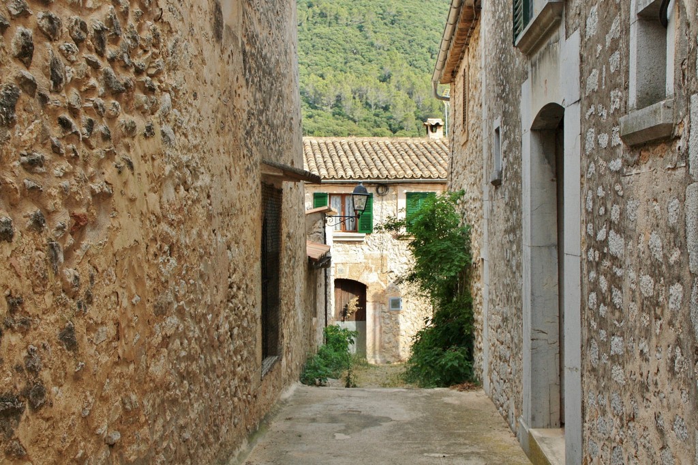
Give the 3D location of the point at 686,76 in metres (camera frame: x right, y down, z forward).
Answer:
(1.23, -0.56, 2.34)

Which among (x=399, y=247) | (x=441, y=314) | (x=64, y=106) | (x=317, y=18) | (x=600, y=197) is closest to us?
(x=64, y=106)

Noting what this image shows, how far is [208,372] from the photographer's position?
4.32m

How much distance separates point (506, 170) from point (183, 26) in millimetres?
3473

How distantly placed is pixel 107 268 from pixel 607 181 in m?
2.40

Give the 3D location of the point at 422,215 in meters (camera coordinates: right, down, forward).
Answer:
(1.12, -0.26, 9.79)

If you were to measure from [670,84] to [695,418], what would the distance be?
125cm

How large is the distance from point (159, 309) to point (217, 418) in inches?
57.3

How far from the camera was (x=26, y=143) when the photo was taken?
6.82 feet

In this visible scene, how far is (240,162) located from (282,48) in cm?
290

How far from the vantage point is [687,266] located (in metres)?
2.33

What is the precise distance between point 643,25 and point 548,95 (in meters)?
1.67

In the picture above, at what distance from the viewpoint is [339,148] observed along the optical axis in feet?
64.7

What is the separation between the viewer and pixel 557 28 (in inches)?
164

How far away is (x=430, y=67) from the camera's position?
49531 millimetres

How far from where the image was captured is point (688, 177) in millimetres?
2332

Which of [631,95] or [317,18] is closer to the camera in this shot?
[631,95]

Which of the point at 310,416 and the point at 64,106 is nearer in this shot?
the point at 64,106

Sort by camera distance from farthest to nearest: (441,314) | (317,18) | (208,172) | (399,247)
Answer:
(317,18) → (399,247) → (441,314) → (208,172)

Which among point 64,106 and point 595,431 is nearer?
point 64,106

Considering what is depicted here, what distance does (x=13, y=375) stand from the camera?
200 centimetres

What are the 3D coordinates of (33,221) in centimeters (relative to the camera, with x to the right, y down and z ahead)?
(-104, -4, 212)

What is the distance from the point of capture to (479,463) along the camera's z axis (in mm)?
5008
